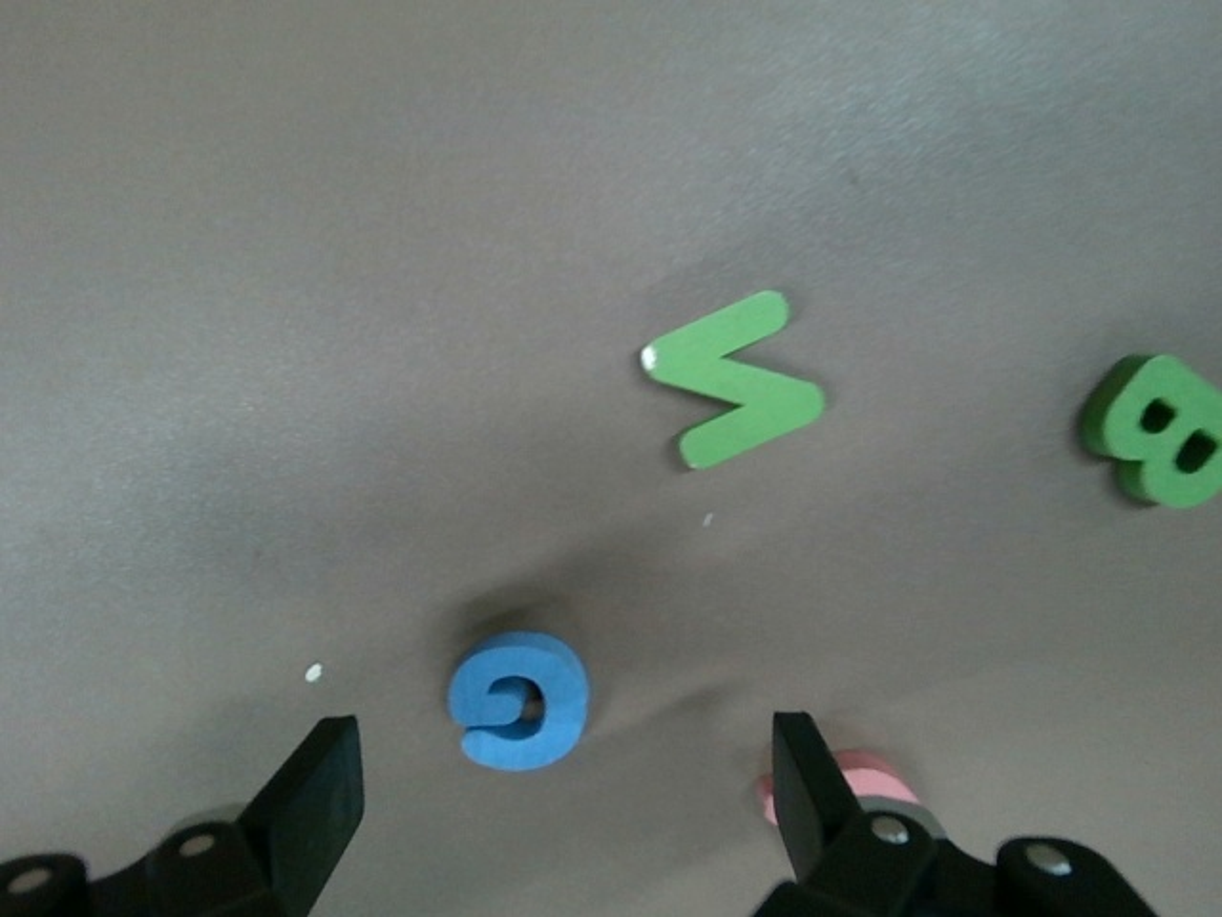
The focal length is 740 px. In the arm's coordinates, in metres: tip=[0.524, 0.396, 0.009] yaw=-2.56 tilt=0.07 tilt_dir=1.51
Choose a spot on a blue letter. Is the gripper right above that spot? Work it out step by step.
Blue letter: pixel (520, 698)
Where the gripper would land: (568, 720)
Offset right in the picture ≈ -0.011 m
Offset up in the picture ≈ 0.005 m
Picture right, in the arm's axes = (cos(yaw), sin(yaw)) = (cos(-2.56), sin(-2.56)) = (-0.836, -0.549)
Picture up, in the arm's axes = (-sin(yaw), cos(yaw)) = (0.549, -0.836)
Move = offset right * picture right + offset up * picture up = -0.011 * (-0.836, -0.549) + 0.005 * (0.549, -0.836) = (0.012, 0.002) m
Target = tip + move = (0.524, 0.396) + (0.012, 0.002) = (0.536, 0.398) m
Length of the move = sqrt(0.012^2 + 0.002^2) = 0.012 m
Lined up (within 0.02 m)? 0.012 < 0.02, so yes
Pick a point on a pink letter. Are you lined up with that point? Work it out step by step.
Pink letter: pixel (884, 786)
Where the gripper would land: (568, 720)
Offset right in the picture ≈ 0.073 m
Offset up in the picture ≈ -0.017 m
Picture right, in the arm's axes = (cos(yaw), sin(yaw)) = (cos(-2.56), sin(-2.56)) = (-0.836, -0.549)
Picture up, in the arm's axes = (-sin(yaw), cos(yaw)) = (0.549, -0.836)
Move = offset right * picture right + offset up * picture up = 0.073 * (-0.836, -0.549) + (-0.017) * (0.549, -0.836) = (-0.070, -0.026) m
Target = tip + move = (0.524, 0.396) + (-0.070, -0.026) = (0.454, 0.370) m
Length of the move = sqrt((-0.070)^2 + (-0.026)^2) = 0.075 m
Lined up (within 0.02 m)? 0.075 >= 0.02, so no
